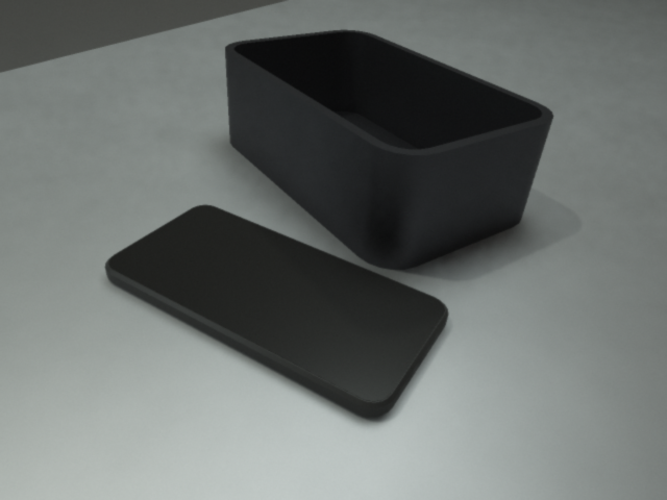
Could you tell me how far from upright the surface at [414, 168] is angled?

0 degrees

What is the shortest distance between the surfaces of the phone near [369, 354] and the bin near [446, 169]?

1.3 cm

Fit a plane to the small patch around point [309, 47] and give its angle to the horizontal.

90 degrees

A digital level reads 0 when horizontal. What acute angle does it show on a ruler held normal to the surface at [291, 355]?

89 degrees

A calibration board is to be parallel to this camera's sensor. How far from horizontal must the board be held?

54 degrees

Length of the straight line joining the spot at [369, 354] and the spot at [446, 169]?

9.6 cm

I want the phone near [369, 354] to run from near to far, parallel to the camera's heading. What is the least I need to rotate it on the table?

61 degrees

